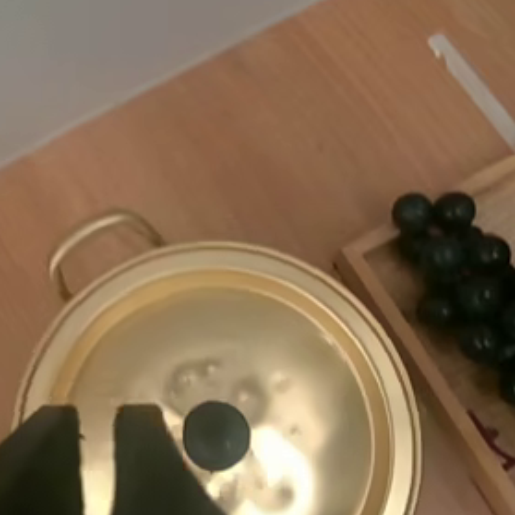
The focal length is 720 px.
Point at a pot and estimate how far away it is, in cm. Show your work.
Pixel: (275, 379)
Endpoints: (18, 392), (420, 452)
Size in pixels = √((420 - 18)² + (452 - 392)²) = 406 px
Actual size ≈ 17.0 cm
Distance = focal length · actual size / size in pixels = 720 · 17.0 / 406 = 30.1 cm
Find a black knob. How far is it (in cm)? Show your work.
Pixel: (215, 425)
Endpoints: (216, 401), (216, 469)
Size in pixels = 469 - 401 = 68 px
Actual size ≈ 2.6 cm
Distance = focal length · actual size / size in pixels = 720 · 2.6 / 68 = 27.5 cm
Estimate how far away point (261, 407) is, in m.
0.302
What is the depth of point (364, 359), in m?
0.308
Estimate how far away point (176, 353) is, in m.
0.314
